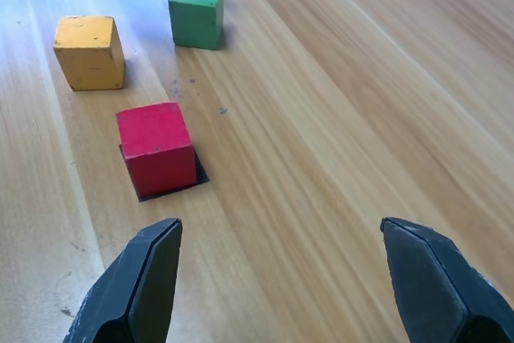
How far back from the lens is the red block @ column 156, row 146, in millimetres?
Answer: Depth: 210 mm.
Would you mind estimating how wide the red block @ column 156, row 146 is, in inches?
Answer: Around 1.6 in across.
